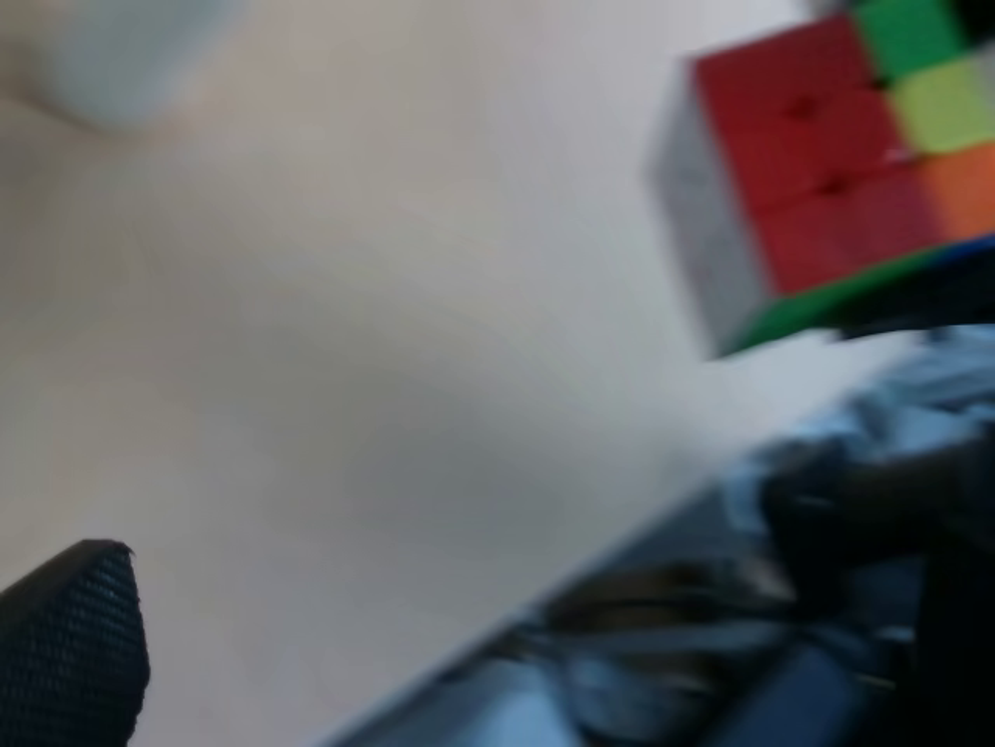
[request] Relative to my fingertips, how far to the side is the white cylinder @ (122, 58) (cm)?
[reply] left 14.1
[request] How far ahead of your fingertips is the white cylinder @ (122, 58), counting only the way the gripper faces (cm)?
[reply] 27.6
